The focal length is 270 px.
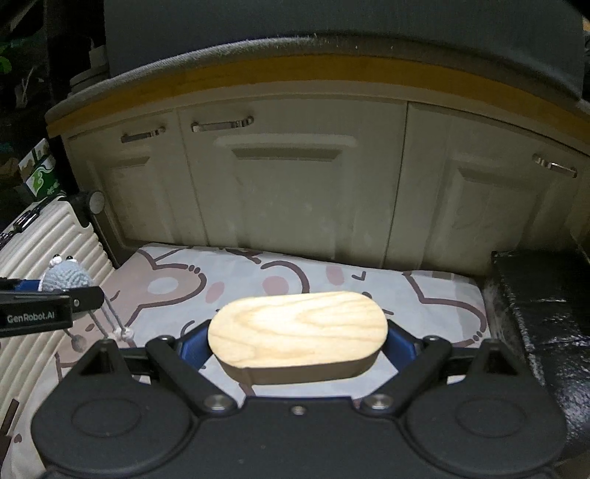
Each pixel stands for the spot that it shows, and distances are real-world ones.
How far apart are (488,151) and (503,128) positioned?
46 mm

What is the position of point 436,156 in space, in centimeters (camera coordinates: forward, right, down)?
(33.5, 19.0, -13.9)

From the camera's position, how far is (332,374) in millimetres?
108

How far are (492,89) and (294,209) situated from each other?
1.157 ft

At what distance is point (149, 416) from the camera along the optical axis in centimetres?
4.5

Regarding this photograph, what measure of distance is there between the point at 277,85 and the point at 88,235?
1.491 ft

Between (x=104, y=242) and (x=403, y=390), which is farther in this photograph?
(x=104, y=242)

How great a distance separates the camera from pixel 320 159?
0.380 meters

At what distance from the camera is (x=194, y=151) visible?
1.336 ft

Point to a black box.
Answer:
(542, 313)

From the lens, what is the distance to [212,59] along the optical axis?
0.270 meters

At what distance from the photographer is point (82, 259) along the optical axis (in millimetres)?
421

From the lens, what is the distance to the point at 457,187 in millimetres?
356

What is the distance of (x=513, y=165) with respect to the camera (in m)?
0.303

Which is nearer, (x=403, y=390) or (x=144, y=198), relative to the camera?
(x=403, y=390)

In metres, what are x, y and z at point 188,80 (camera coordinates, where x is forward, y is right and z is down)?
(0.300, -0.155, -0.243)

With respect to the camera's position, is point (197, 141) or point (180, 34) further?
point (197, 141)

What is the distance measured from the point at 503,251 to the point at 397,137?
0.945 ft

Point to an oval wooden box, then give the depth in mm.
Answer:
[297, 332], 115 mm
